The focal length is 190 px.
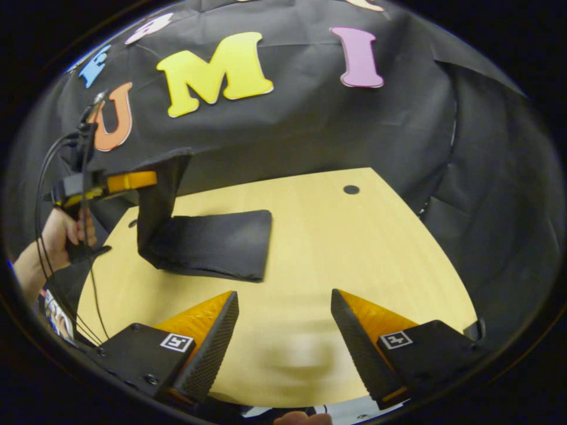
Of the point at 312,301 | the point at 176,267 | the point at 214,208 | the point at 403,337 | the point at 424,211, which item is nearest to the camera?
the point at 403,337

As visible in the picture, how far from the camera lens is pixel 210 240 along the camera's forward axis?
441 mm

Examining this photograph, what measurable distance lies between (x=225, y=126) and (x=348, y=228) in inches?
19.76

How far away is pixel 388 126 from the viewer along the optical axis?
557 millimetres

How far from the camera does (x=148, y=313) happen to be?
30.3 centimetres

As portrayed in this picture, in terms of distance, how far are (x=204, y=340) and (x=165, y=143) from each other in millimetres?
695

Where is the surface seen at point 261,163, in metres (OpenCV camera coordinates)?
(-0.078, -0.196, 0.648)

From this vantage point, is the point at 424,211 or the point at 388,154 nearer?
the point at 388,154

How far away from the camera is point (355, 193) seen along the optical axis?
0.572m

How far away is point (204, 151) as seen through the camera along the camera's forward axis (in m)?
0.582

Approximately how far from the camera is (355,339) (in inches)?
3.29

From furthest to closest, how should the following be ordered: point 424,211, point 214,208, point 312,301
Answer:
point 424,211 > point 214,208 > point 312,301

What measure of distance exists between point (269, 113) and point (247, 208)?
0.349m

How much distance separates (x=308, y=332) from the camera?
266 millimetres

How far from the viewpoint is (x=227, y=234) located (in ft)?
1.502

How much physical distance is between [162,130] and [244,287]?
0.625 m

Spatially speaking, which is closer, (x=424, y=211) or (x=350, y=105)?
(x=350, y=105)

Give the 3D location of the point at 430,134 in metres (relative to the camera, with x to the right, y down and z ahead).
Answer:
(0.610, -0.371, 0.541)

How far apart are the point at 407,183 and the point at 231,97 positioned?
79.0cm

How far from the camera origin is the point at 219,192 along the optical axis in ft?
2.295

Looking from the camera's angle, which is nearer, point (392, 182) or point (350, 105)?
point (350, 105)

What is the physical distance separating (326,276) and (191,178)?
24.37 inches

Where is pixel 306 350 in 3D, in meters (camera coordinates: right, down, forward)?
(0.040, 0.263, 0.237)
